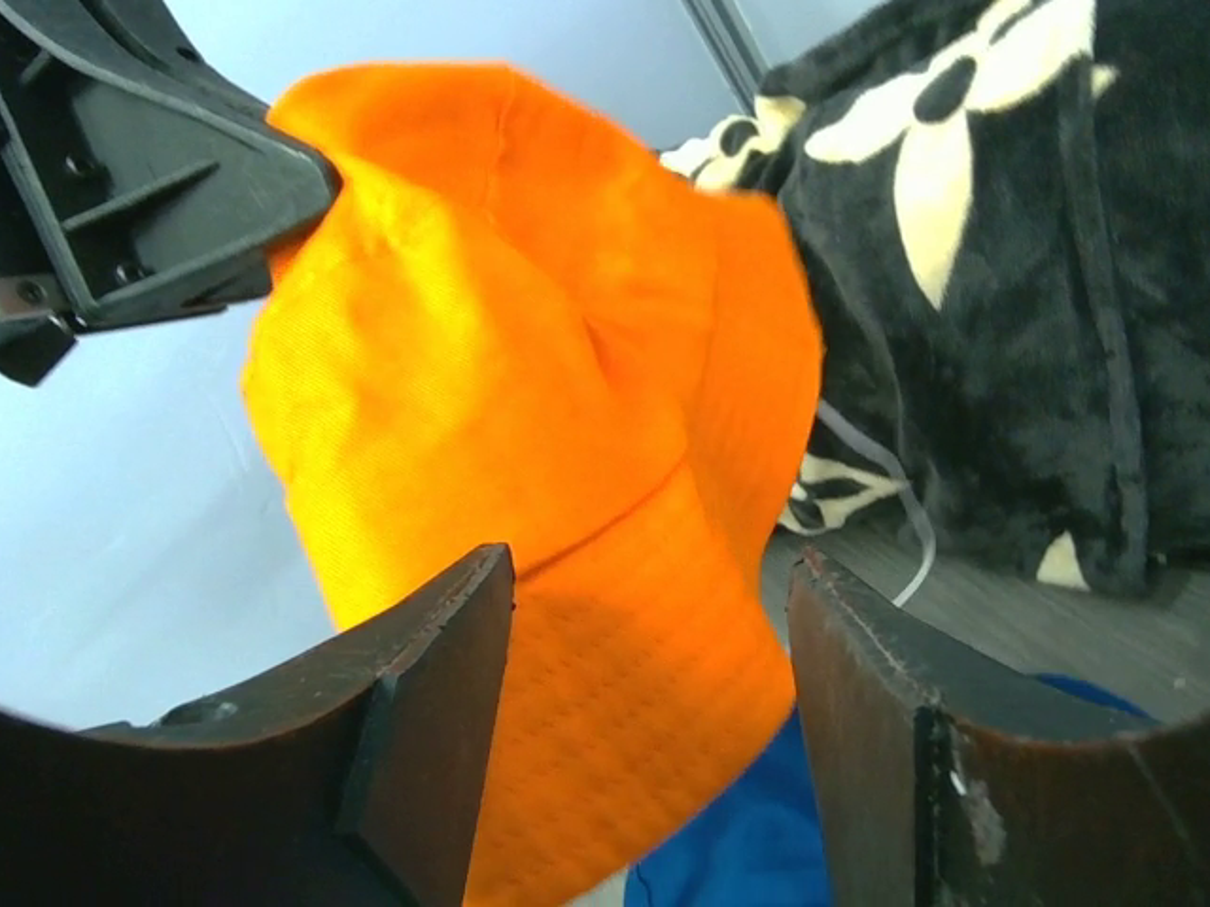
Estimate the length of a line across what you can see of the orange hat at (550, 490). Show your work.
Real size ~ 13.3 cm
Edges: (273, 467), (781, 510)
Size in pixels = sqrt((781 - 273)**2 + (510 - 467)**2) = 510 px
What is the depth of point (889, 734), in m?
0.084
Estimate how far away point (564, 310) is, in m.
0.195
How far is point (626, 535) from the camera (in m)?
0.187
